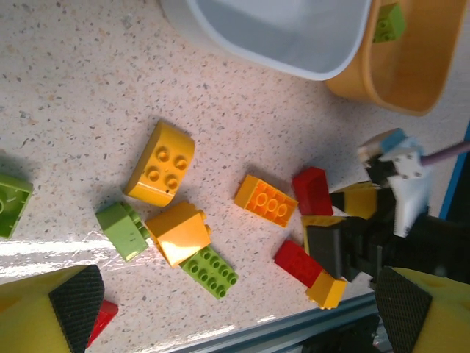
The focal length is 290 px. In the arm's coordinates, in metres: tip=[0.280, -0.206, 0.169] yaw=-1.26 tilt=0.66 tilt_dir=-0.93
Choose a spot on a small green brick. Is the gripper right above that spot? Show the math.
Small green brick: pixel (15, 190)
Where the gripper would land: (119, 177)
Gap right in the image ≈ -0.062 m
Gap up in the image ≈ 0.006 m (as if seen from straight overhead; perspective puts the point's pixel below the landing spot)
Image right, in the arm's axes = (cos(yaw), sin(yaw)) = (cos(-1.26), sin(-1.26)) = (0.306, -0.952)
Image up, in the arm's axes = (-sin(yaw), cos(yaw)) = (0.952, 0.306)
Move = gap right × image right + gap up × image up = -0.062 × (0.306, -0.952) + 0.006 × (0.952, 0.306) = (-0.013, 0.061) m
New position = tip + move = (0.280, -0.206) + (-0.013, 0.061) = (0.267, -0.145) m
Distance to move = √((-0.013)² + 0.061²) = 0.062 m
Lined up (within 0.02 m)? 0.062 ≥ 0.02, so no
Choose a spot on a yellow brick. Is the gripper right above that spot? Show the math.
Yellow brick: pixel (165, 159)
Where the gripper would land: (119, 177)
Gap right in the image ≈ 0.030 m
Gap up in the image ≈ 0.014 m
Image right, in the arm's axes = (cos(yaw), sin(yaw)) = (cos(-1.26), sin(-1.26)) = (0.306, -0.952)
Image up, in the arm's axes = (-sin(yaw), cos(yaw)) = (0.952, 0.306)
Move = gap right × image right + gap up × image up = 0.030 × (0.306, -0.952) + 0.014 × (0.952, 0.306) = (0.023, -0.024) m
New position = tip + move = (0.280, -0.206) + (0.023, -0.024) = (0.303, -0.230) m
Distance to move = √(0.023² + (-0.024)²) = 0.033 m
Lined up (within 0.02 m)? 0.033 ≥ 0.02, so no
